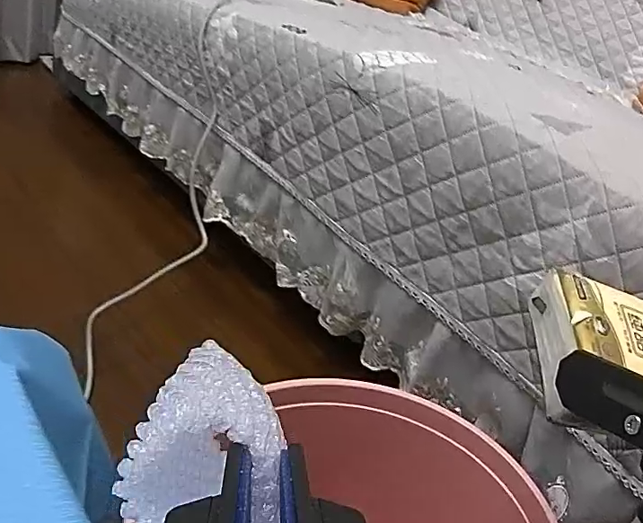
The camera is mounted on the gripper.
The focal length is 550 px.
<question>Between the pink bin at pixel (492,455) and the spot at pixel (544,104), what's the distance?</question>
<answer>roughly 17.2 inches</answer>
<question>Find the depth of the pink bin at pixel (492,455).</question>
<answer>roughly 12.9 inches</answer>
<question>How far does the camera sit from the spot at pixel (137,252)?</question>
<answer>roughly 36.2 inches</answer>
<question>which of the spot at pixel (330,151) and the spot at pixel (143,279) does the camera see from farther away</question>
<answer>the spot at pixel (143,279)</answer>
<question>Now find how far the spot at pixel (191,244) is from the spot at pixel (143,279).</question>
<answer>roughly 5.5 inches</answer>
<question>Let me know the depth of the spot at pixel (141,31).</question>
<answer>roughly 38.3 inches</answer>
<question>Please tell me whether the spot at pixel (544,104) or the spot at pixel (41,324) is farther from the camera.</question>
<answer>the spot at pixel (41,324)</answer>
